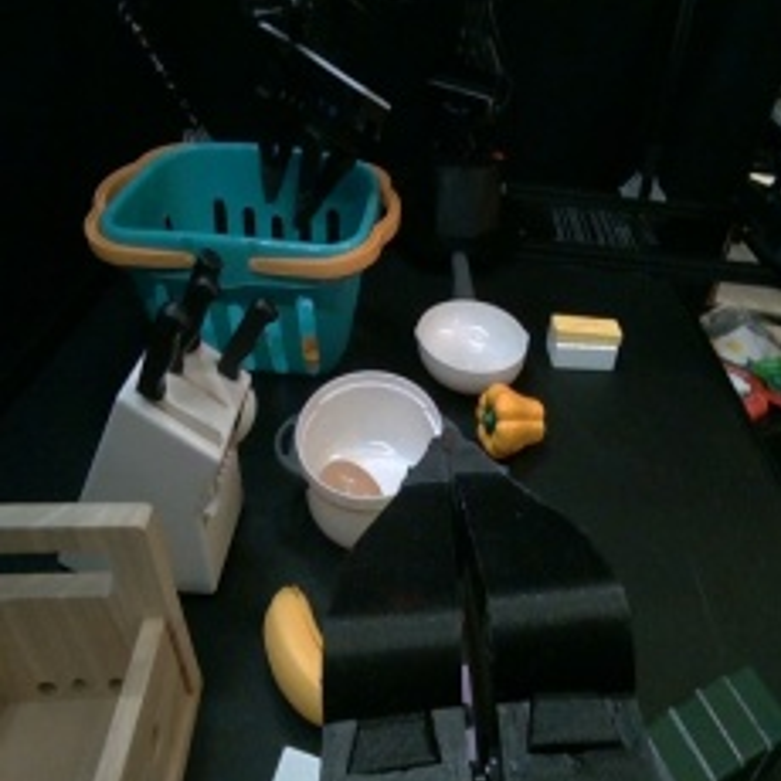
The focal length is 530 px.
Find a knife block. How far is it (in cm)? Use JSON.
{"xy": [178, 453], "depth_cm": 29.6}
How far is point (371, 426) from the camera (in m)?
0.442
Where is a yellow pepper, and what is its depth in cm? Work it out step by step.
Position in the image: (507, 419)
Edge pixels: (477, 421), (541, 421)
Span in pixels = 541 - 477 = 64 px
Physical span ≈ 5.6 cm
Distance = focal length * physical span / span in pixels = 530 * 5.6 / 64 = 46.4 cm
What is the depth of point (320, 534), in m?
0.397
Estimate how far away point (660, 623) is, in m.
0.376
